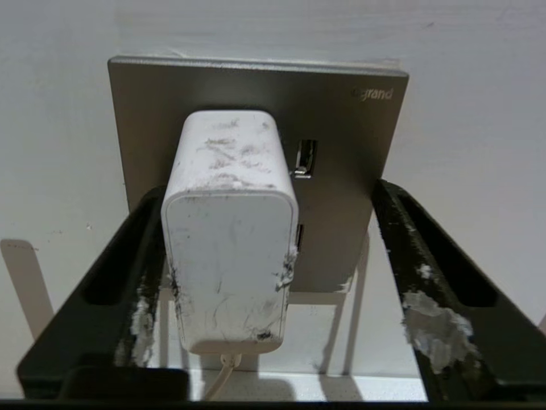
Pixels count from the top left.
* **depth offset the spot at (132, 131) relative to the white adapter at pixel (230, 227):** 3.3cm
* **measured depth of the grey wall socket at pixel (343, 131):** 11.2cm
* **greater camera distance (the spot at (248, 295), the spot at (400, 193)):** the spot at (400, 193)
* **depth at the spot at (172, 123):** 10.6cm
* **the spot at (144, 101) vs the spot at (314, 364) nearer:** the spot at (144, 101)
